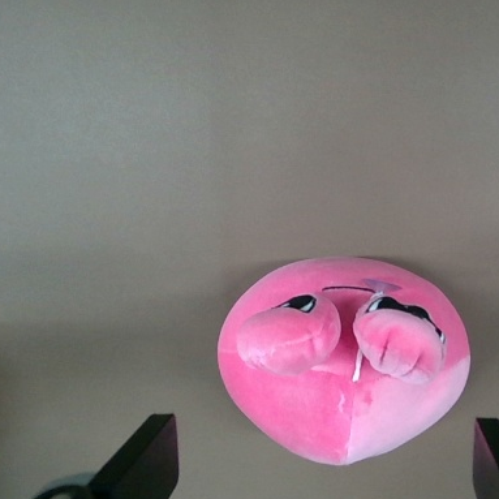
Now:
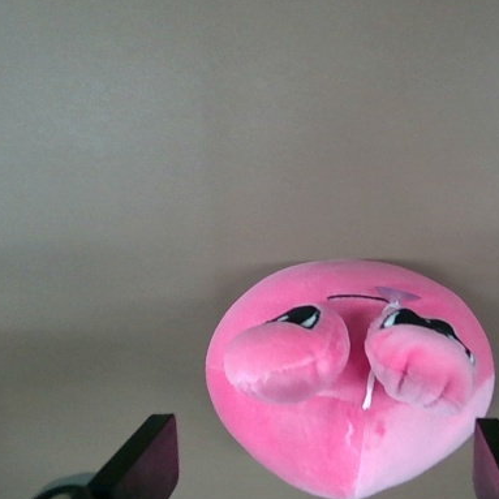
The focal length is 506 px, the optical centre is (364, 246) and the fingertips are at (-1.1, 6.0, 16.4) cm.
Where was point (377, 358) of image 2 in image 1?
[362, 337]
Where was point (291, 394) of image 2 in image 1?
[292, 365]
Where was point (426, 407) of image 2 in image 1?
[403, 376]
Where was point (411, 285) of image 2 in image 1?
[395, 278]
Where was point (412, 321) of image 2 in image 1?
[392, 306]
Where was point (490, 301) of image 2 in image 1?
[469, 294]
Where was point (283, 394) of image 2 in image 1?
[286, 365]
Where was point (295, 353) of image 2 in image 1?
[295, 332]
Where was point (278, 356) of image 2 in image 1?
[282, 334]
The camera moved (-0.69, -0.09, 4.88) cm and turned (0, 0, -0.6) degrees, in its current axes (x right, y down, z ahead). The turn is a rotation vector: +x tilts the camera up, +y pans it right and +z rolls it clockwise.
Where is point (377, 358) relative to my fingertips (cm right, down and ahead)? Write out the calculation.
Match in image 1: (362, 337)
Lens distortion: small
With the camera's turn undone = (362, 337) rotated by (0, 0, 0.6) degrees = (361, 337)
Parallax in y = 337 − 358 = -21 px
Pixels from centre = 337 − 246 = 91 px
Depth = (focal length × move down − pixels from centre × move ahead) ÷ parallax = (506 × (-0.09) − 91 × 4.88) ÷ (-21) = (-45.54 − 444.08) ÷ (-21) = -489.62 ÷ (-21) = 23.3 cm
Right of the camera = (x − centre x) × depth ÷ focal length = (377 − 364) × 23.3 ÷ 506 = 0.6 cm
Down from the camera = (y − centre y) × depth ÷ focal length = (358 − 246) × 23.3 ÷ 506 = 5.2 cm
From the fingertips = (right, down, depth) − fingertips = (0.6, 5.2, 23.3) − (-1.1, 6.0, 16.4) = (1.7, -0.8, 6.9) cm
If I closed now, would that point be between the fingertips? no
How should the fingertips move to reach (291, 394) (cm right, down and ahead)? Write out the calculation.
Match in image 1: (292, 365)
Lens distortion: small
With the camera's turn undone = (292, 365) rotated by (0, 0, 0.6) degrees = (291, 364)
Parallax in y = 364 − 394 = -30 px
Pixels from centre = 364 − 246 = 118 px
Depth = (focal length × move down − pixels from centre × move ahead) ÷ parallax = (506 × (-0.09) − 118 × 4.88) ÷ (-30) = (-45.54 − 575.84) ÷ (-30) = -621.38 ÷ (-30) = 20.7 cm
Right of the camera = (x − centre x) × depth ÷ focal length = (291 − 364) × 20.7 ÷ 506 = -3.0 cm
Down from the camera = (y − centre y) × depth ÷ focal length = (394 − 246) × 20.7 ÷ 506 = 6.1 cm
From the fingertips = (right, down, depth) − fingertips = (-3.0, 6.1, 20.7) − (-1.1, 6.0, 16.4) = (-1.9, 0.1, 4.3) cm
If I closed now, would that point be between the fingertips? no
